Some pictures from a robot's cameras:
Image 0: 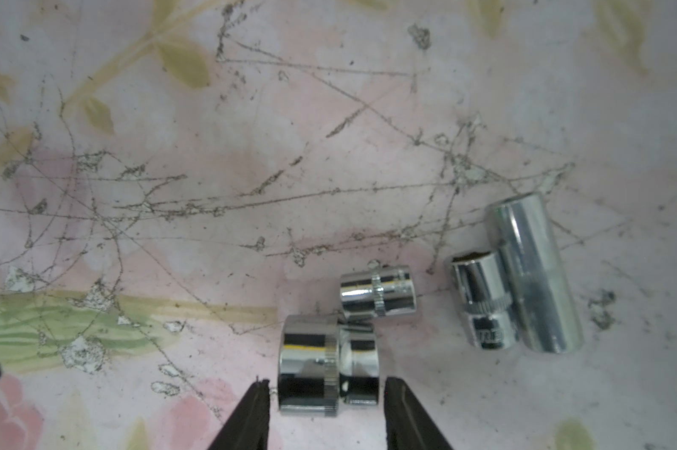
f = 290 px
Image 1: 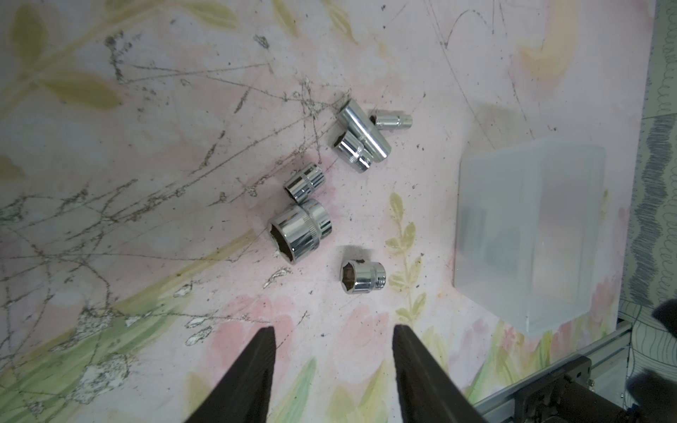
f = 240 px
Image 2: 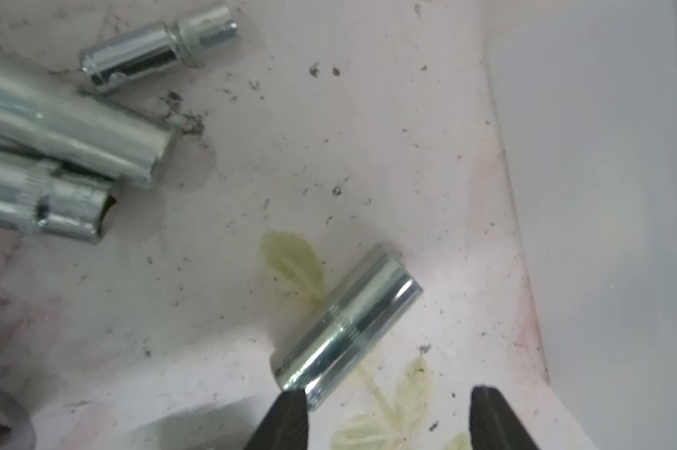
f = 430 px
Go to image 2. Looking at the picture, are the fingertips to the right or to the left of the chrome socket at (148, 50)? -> Right.
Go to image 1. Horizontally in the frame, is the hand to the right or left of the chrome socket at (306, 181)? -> Right.
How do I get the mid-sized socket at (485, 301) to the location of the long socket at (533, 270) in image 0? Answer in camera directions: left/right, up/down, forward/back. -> Right 1.4 centimetres / up 1.0 centimetres / back 0.2 centimetres.
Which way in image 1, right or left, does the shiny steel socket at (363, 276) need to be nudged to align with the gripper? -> Left.
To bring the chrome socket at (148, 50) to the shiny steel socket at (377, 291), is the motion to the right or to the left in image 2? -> Right.
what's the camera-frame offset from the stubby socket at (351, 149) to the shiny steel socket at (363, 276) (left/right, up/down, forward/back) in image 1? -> Right 0.9 centimetres / down 8.6 centimetres / forward 0.5 centimetres.
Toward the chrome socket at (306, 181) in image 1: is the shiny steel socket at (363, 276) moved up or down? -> Up.
